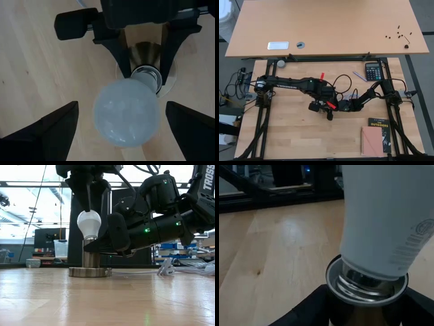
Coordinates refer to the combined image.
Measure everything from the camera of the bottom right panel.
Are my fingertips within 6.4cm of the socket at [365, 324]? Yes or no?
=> Yes.
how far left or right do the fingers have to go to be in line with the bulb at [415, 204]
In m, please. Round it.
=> 0.01m to the right.
